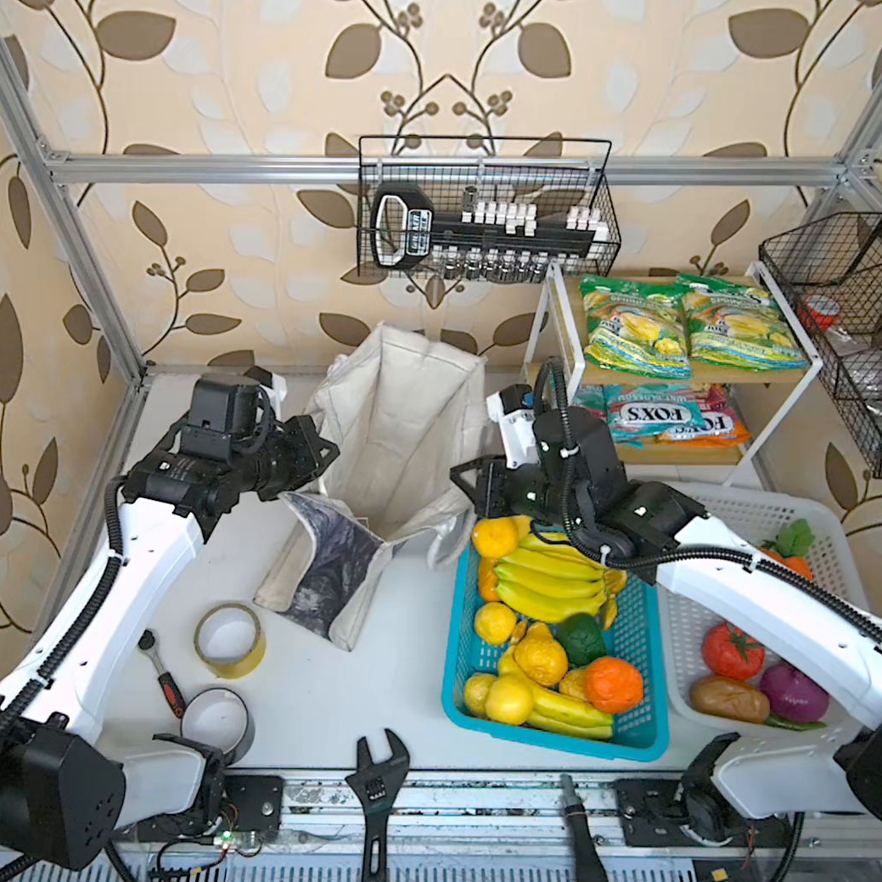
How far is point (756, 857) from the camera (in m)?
0.728
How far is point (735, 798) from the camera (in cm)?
62.4
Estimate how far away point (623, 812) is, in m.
0.749
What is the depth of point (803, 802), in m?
0.554
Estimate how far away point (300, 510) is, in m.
0.701
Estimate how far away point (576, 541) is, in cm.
58.4
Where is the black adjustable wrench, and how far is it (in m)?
(373, 780), 0.768 m
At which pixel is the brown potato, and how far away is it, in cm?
(723, 696), 78.7 cm
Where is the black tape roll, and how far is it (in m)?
(229, 760), 0.795 m
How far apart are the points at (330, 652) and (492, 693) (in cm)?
23.2
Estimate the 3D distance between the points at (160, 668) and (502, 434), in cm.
57.5
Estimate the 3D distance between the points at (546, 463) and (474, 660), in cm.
40.3
